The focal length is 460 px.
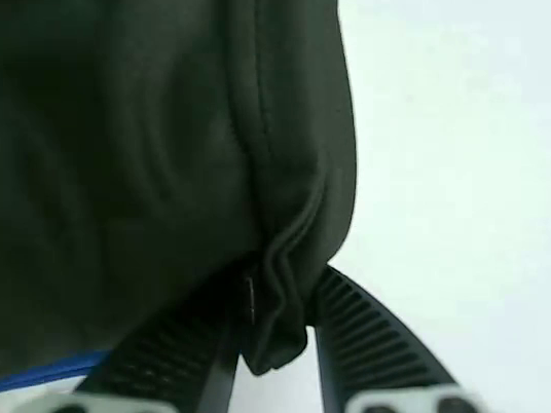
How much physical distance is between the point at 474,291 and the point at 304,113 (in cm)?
10.2

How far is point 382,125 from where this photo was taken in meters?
0.161

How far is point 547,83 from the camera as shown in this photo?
156mm

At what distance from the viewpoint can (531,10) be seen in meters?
0.150

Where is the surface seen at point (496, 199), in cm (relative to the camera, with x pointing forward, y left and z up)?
(16.7, -8.1, 0.2)

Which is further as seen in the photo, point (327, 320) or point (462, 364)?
point (462, 364)

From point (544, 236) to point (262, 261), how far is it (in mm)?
115

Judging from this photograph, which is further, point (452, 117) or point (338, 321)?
point (452, 117)

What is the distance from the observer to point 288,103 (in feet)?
0.427

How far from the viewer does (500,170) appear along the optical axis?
0.165 metres

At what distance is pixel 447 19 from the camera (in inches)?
5.96

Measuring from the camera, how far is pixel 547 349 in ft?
0.599

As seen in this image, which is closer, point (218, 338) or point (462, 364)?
point (218, 338)

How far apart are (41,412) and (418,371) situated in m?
0.064

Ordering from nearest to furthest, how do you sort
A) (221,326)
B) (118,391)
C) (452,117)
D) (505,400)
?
(118,391), (221,326), (452,117), (505,400)

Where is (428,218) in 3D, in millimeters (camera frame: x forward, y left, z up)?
(169, -57, -4)

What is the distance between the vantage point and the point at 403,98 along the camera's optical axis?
0.520 ft

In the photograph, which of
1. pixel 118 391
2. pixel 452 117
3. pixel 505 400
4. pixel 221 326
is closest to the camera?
pixel 118 391

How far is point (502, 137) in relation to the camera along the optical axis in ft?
0.530

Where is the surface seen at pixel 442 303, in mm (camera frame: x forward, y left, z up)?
(179, -65, -38)

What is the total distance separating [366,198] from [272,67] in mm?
63

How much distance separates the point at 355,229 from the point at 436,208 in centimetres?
3.1

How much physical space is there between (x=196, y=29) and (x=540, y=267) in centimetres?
15.0
